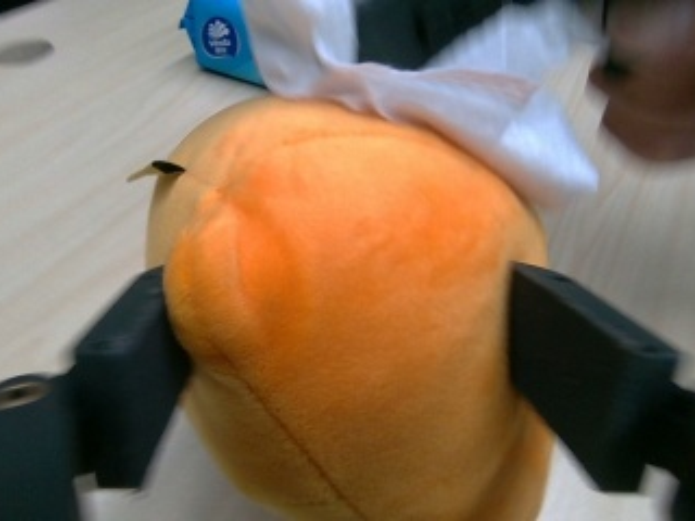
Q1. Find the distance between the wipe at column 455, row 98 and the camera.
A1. Approximately 4.2 inches.

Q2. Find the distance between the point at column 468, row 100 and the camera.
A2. Approximately 4.3 inches.

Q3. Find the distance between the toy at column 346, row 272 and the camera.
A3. Approximately 3.0 inches.

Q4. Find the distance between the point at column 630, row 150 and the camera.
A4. Approximately 6.9 inches.

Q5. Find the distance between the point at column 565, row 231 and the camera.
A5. Approximately 10.1 inches.

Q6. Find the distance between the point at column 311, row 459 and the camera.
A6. Approximately 3.0 inches.

